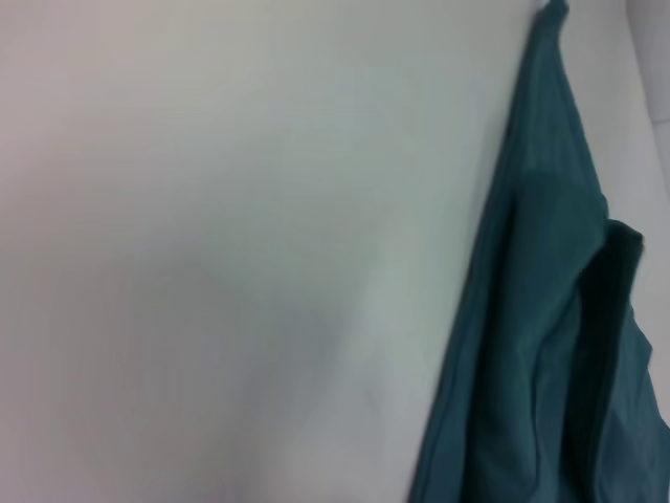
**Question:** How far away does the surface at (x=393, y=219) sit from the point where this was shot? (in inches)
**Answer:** ~8.8 in

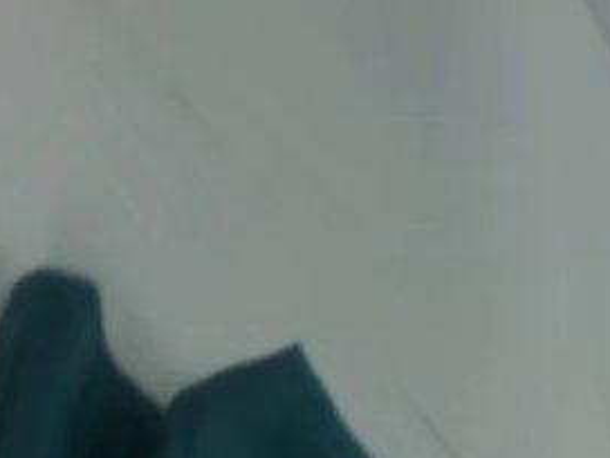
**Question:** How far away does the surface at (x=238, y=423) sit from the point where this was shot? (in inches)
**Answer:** ~10.1 in

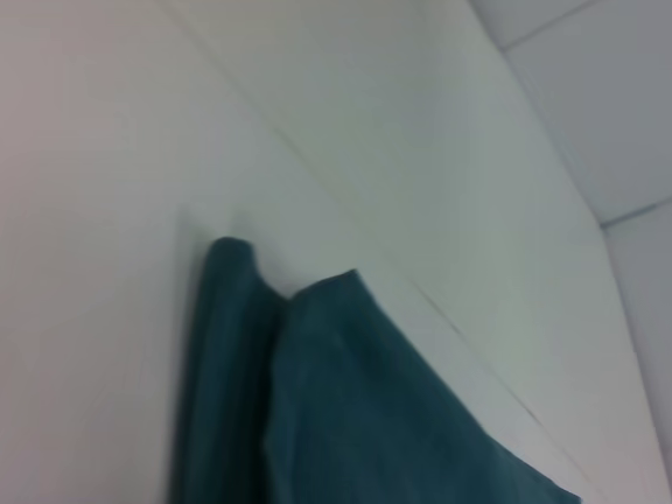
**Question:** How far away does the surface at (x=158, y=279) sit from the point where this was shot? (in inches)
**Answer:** ~9.2 in

